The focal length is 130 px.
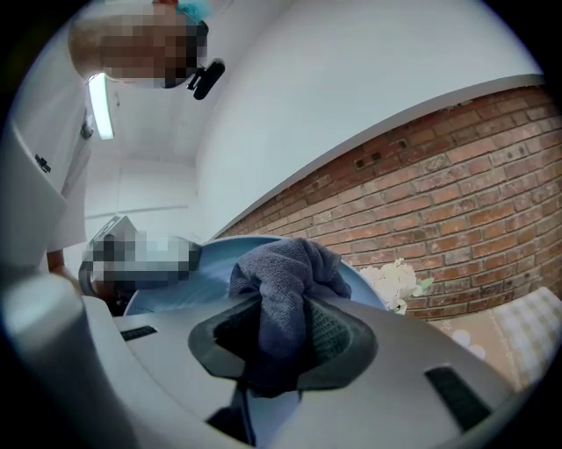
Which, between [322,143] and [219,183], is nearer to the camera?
[322,143]

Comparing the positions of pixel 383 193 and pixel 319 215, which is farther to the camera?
pixel 319 215

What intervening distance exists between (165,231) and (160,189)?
89.6 cm

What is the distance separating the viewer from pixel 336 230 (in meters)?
0.67

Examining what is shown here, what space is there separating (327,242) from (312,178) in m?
0.38

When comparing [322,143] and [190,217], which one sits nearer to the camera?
[322,143]

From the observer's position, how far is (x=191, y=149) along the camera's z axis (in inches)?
94.76

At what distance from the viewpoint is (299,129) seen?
1.870 ft

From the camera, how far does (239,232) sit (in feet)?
5.13

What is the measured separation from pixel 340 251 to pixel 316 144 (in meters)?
0.54

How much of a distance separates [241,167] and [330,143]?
787mm

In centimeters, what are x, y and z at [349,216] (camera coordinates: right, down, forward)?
(33.9, -3.7, 61.4)

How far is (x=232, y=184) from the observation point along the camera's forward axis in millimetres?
1186

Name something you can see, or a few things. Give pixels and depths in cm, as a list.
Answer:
- cloth (284,295): 8.0 cm

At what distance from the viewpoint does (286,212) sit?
93.6 centimetres

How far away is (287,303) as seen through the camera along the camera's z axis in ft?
0.26

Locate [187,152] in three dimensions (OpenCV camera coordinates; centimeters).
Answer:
(-210.4, -161.8, 241.7)

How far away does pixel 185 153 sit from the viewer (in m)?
2.42
